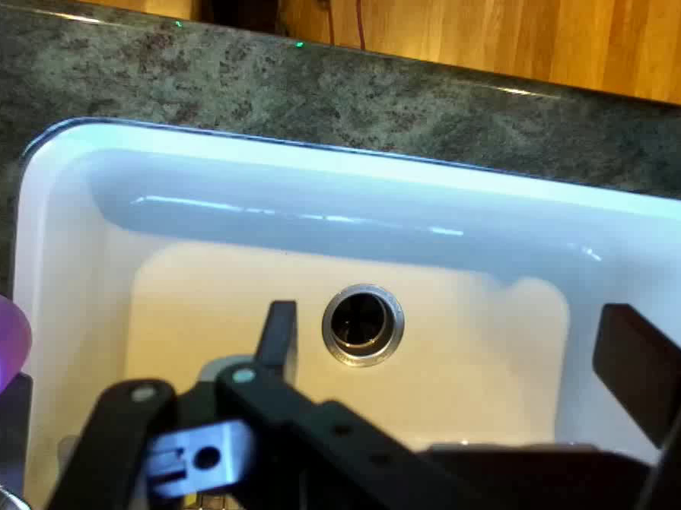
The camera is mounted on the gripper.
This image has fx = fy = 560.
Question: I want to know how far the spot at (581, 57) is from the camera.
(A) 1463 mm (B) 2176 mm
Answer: A

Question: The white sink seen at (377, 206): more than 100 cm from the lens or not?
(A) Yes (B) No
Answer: B

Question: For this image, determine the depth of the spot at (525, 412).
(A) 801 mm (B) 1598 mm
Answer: A

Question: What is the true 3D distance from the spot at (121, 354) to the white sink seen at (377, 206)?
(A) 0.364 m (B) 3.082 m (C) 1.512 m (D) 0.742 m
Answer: A

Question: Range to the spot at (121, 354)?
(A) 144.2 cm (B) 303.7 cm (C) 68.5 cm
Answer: C

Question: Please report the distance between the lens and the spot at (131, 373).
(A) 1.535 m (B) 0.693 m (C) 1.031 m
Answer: B

